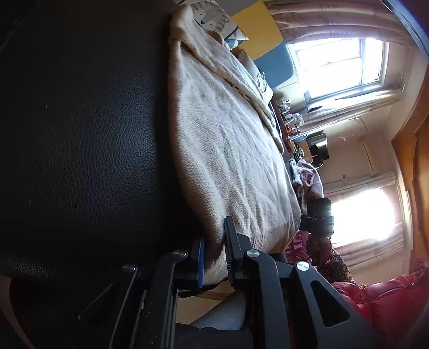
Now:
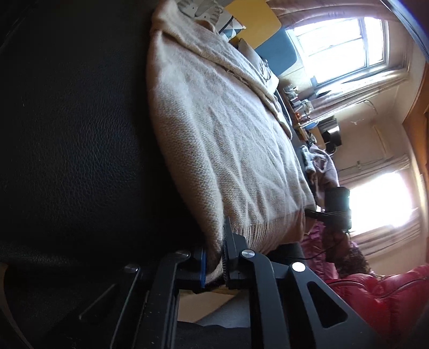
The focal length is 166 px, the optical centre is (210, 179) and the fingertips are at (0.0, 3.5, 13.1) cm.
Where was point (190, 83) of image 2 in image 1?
[204, 100]
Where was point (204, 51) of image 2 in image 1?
[216, 66]
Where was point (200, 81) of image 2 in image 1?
[212, 98]
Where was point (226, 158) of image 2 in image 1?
[234, 176]
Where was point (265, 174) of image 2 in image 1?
[262, 190]
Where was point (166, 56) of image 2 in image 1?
[185, 70]
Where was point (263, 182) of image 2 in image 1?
[261, 197]
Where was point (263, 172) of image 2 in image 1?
[260, 188]
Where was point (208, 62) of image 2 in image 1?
[218, 78]
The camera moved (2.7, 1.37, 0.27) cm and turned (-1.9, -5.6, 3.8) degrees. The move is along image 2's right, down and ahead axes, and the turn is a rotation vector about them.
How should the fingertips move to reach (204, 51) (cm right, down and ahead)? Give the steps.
Match in image 1: (216, 66)
Lens distortion: significant, but it mostly cancels in the depth
With the camera's turn undone = (216, 66) rotated by (1.9, 5.6, -3.8) degrees = (225, 56)
Shift in x = 225 - 204 = 21 px
Pixels from centre = 225 - 210 = 15 px
Depth = (focal length * move right - pixels from centre * move ahead) / shift = (166 * 2.7 - 15 * 0.27) / 21 = (448.2 - 4.05) / 21 = 444.15 / 21 = 21.1 cm
Right of the camera ~ -1.0 cm
Down from the camera ~ -21.0 cm
Offset = (right, down, depth) - fingertips = (-1.0, -21.0, 21.1) - (0.0, 3.5, 13.1) = (-1.0, -24.5, 8.0) cm
Would closing now pinch that exact spot? no
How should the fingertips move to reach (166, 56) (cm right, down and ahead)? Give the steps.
Match in image 1: (185, 70)
Lens distortion: too large to triangulate
Depth ~ 14.4 cm
Right of the camera ~ -5.0 cm
Down from the camera ~ -13.9 cm
Offset = (right, down, depth) - fingertips = (-5.0, -13.9, 14.4) - (0.0, 3.5, 13.1) = (-5.0, -17.4, 1.3) cm
Would closing now pinch that exact spot? no
